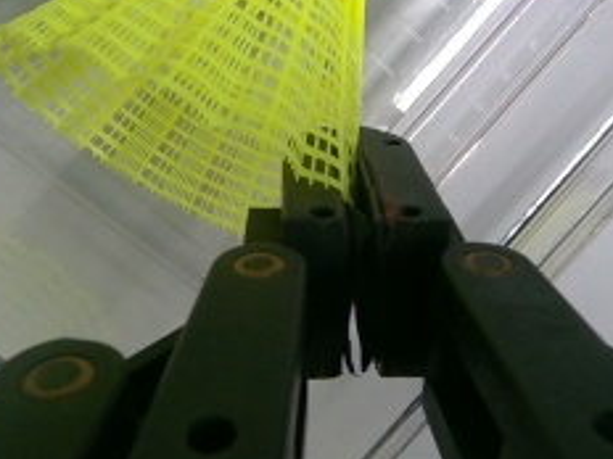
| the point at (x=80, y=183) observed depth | 5.2 inches. |
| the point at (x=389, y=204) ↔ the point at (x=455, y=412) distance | 1.2 inches. |
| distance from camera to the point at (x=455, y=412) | 3.1 inches. |
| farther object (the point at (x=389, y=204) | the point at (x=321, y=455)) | The point at (x=321, y=455). |
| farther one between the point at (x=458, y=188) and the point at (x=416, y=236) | The point at (x=458, y=188). |
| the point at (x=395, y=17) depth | 5.4 inches. |
